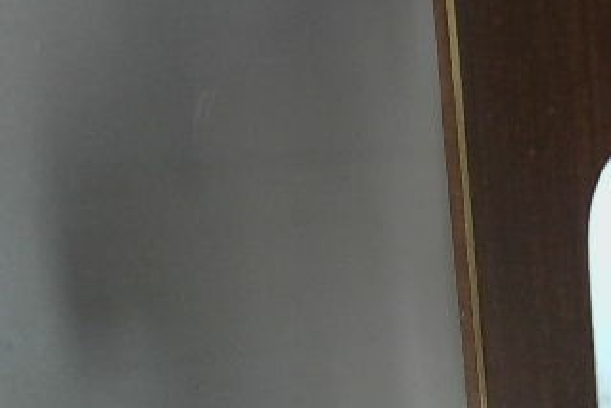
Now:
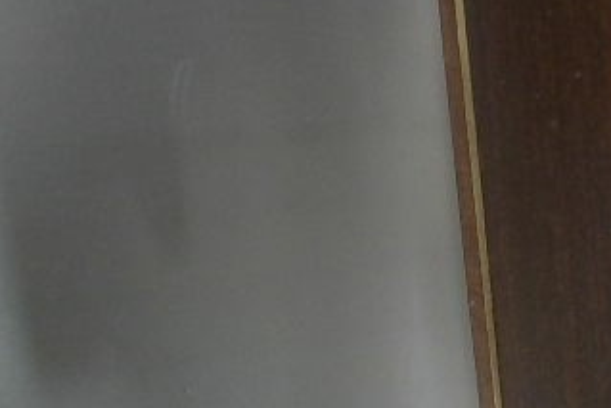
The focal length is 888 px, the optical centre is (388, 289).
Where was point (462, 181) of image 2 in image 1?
[454, 204]
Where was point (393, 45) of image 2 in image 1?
[394, 80]
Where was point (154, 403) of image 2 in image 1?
[170, 397]
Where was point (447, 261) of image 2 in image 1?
[439, 277]
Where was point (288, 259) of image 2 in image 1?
[294, 271]
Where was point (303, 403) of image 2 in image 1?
[305, 402]
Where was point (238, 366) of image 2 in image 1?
[247, 366]
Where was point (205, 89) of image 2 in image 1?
[225, 116]
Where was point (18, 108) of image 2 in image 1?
[59, 129]
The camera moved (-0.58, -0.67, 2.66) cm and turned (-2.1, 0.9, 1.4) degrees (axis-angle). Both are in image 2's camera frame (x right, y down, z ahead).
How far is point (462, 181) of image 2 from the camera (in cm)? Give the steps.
Match in image 1: (454, 204)
Lens distortion: small
Without the rotation = (454, 204) rotated by (2.1, -0.9, -1.4) degrees = (438, 170)
Parallax in x = 438 - 462 = -24 px
Pixels from centre = 438 - 388 = 50 px
Depth = (focal length * move right - pixels from centre * move ahead) / parallax = (888 * (-0.58) - 50 * 2.66) / (-24) = (-515.04 - 133) / (-24) = -648.04 / (-24) = 27.0 cm
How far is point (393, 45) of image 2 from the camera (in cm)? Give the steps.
Match in image 1: (394, 80)
Lens distortion: small
Without the rotation = (394, 80) rotated by (2.1, -0.9, -1.4) degrees = (374, 45)
Parallax in x = 374 - 393 = -19 px
Pixels from centre = 374 - 388 = -14 px
Depth = (focal length * move right - pixels from centre * move ahead) / parallax = (888 * (-0.58) - (-14) * 2.66) / (-19) = (-515.04 - (-37.24)) / (-19) = -477.8 / (-19) = 25.1 cm
